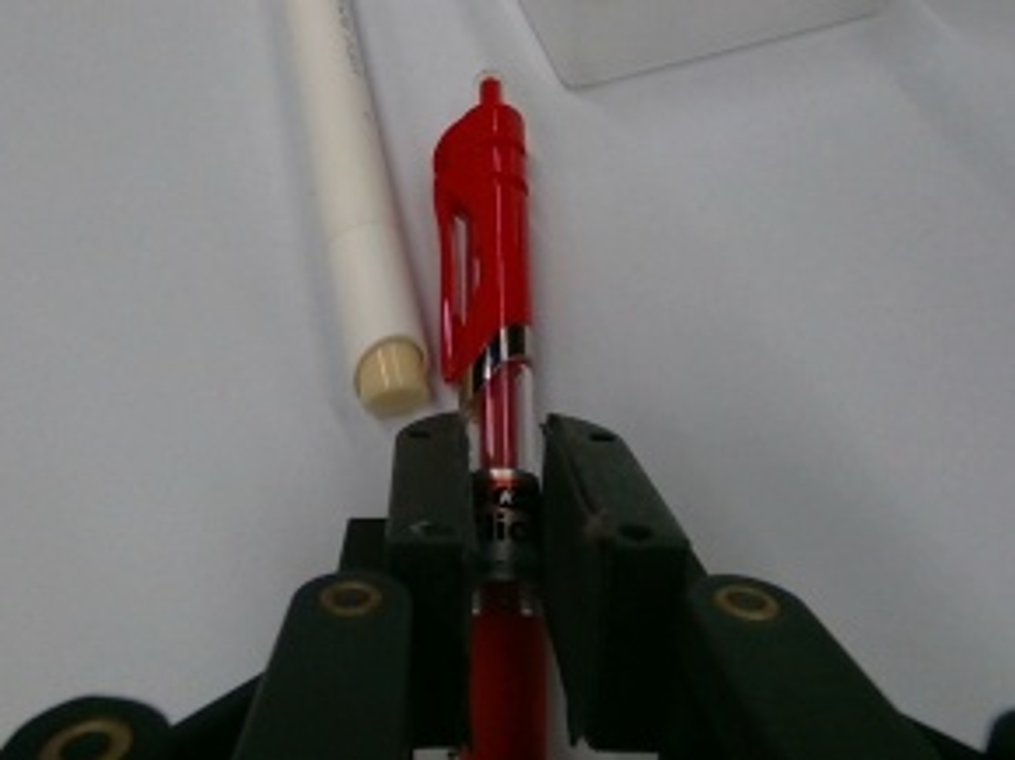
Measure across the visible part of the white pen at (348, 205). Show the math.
Physical size: about 1.2 cm
Edge pixels: (319, 212), (391, 197)
Apparent size = sqrt((391 - 319)^2 + (212 - 197)^2) = 74 px
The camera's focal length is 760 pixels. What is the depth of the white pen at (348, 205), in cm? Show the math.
Depth = focal length * physical size / apparent size = 760 * 1.2 / 74 = 12.3 cm
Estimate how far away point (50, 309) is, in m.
0.129
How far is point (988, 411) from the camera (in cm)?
12.0
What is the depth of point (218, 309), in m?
0.129
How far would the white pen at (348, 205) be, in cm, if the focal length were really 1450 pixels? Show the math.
Depth = focal length * physical size / apparent size = 1450 * 1.2 / 74 = 23.5 cm
